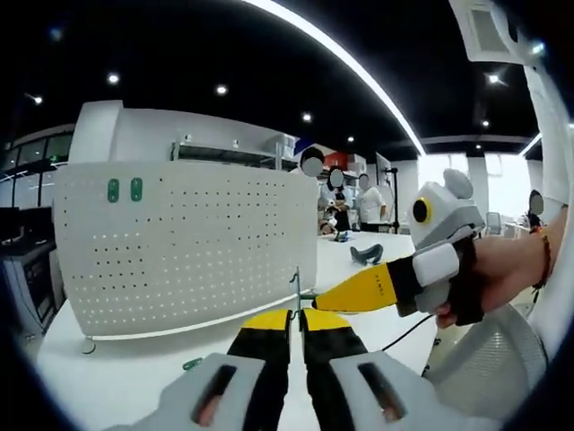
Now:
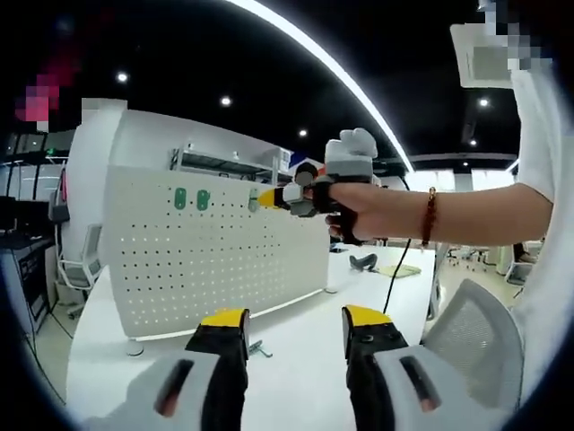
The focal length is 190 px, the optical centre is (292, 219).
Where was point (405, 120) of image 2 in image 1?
[413, 100]
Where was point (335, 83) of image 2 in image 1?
[336, 64]
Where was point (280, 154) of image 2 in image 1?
[283, 140]
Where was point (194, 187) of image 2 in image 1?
[127, 176]
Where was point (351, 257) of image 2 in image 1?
[351, 248]
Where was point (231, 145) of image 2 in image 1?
[234, 135]
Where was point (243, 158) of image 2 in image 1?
[245, 146]
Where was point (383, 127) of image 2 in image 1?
[391, 108]
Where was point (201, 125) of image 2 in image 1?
[200, 116]
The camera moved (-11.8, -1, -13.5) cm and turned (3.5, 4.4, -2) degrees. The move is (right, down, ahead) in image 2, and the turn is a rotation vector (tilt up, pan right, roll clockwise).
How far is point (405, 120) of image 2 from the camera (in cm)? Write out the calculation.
Same point in image 1: (413, 100)
Lens distortion: too large to triangulate
Depth by eye ≈ 289.8 cm
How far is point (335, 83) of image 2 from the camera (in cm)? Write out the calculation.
Same point in image 1: (336, 64)
Lens distortion: too large to triangulate
Depth by eye ≈ 229.0 cm
